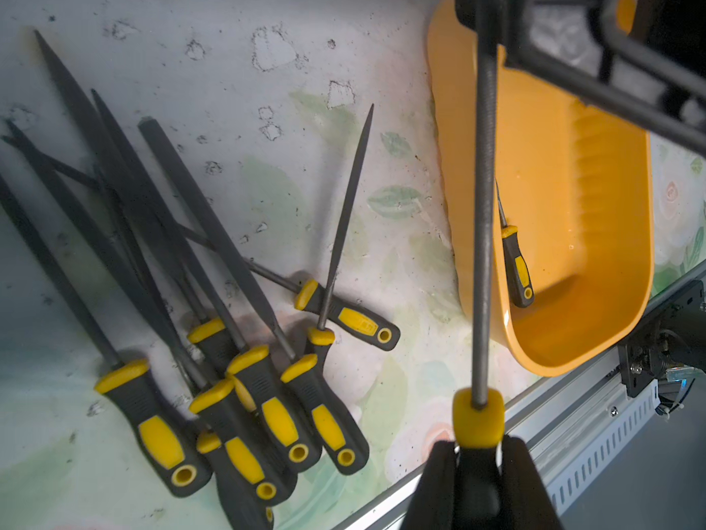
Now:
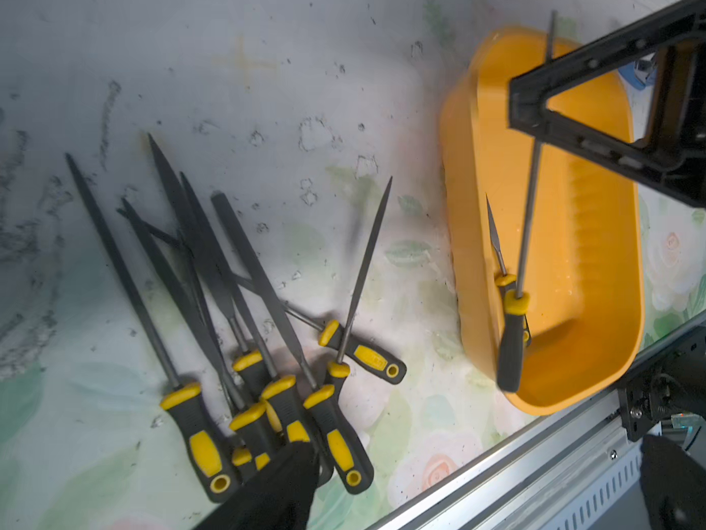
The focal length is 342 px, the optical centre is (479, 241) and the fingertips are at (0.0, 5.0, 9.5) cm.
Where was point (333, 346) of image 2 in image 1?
[313, 310]
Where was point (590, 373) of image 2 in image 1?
[597, 330]
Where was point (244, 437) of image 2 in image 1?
[210, 420]
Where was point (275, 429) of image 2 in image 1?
[248, 408]
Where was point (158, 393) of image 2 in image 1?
[92, 374]
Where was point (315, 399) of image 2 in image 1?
[294, 371]
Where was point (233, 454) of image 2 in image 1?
[197, 441]
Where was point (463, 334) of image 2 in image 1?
[461, 293]
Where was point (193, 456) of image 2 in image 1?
[146, 446]
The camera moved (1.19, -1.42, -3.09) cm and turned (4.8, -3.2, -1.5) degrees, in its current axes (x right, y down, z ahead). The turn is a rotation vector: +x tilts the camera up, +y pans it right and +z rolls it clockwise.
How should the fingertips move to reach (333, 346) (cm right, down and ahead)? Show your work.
Same point in image 1: (313, 310)
Lens distortion: small, but non-square pixels can throw off triangulation
Depth ≈ 21.2 cm
Right of the camera ≈ -9.0 cm
Down from the camera ≈ 6.1 cm
Offset = (right, down, depth) - fingertips = (-9.0, 6.1, 21.2) - (0.0, 5.0, 9.5) = (-9.0, 1.1, 11.7) cm
Is that point where the fingertips would close? no
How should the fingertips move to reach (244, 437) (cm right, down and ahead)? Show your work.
Same point in image 1: (210, 420)
Lens distortion: small
Without the rotation = (210, 420) rotated by (-4.8, 3.2, 1.5) degrees = (223, 443)
Parallax in x = 223 - 244 = -21 px
Pixels from centre = 223 - 479 = -256 px
Depth = (focal length × move right - pixels from centre × move ahead) / parallax = (342 × 1.19 - (-256) × (-3.09)) / (-21) = (406.98 - 791.04) / (-21) = -384.06 / (-21) = 18.3 cm
Right of the camera ≈ -12.6 cm
Down from the camera ≈ 9.8 cm
Offset = (right, down, depth) - fingertips = (-12.6, 9.8, 18.3) - (0.0, 5.0, 9.5) = (-12.6, 4.8, 8.8) cm
Is that point where the fingertips would close? no
